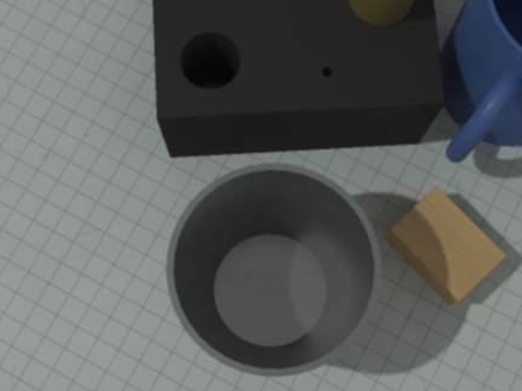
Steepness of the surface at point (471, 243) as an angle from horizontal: 0°
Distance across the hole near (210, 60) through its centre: 0.028 meters
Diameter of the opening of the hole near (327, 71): 0.005 meters
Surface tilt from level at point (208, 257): 80°
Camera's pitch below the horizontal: 77°
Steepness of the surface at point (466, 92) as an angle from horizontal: 89°
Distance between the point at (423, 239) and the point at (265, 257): 0.078 meters
